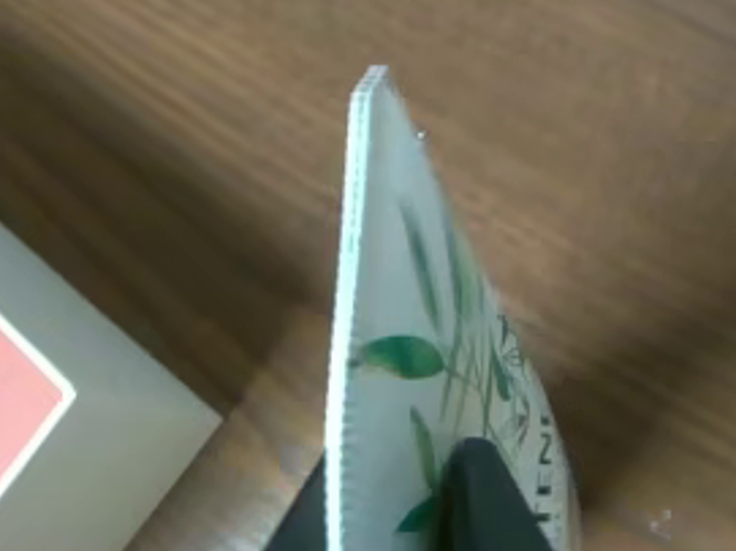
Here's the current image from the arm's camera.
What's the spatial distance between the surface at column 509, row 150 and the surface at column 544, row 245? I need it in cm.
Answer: Roughly 3.4cm in a straight line.
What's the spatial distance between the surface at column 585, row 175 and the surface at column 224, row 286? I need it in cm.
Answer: Roughly 12.3cm in a straight line.
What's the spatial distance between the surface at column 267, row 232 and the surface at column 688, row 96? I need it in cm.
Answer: Roughly 14.4cm in a straight line.
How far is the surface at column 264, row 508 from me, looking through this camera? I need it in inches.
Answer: Looks like 10.8in.
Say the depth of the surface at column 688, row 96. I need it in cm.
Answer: Somewhere near 27.5cm.
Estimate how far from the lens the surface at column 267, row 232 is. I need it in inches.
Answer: Depth: 11.6in.
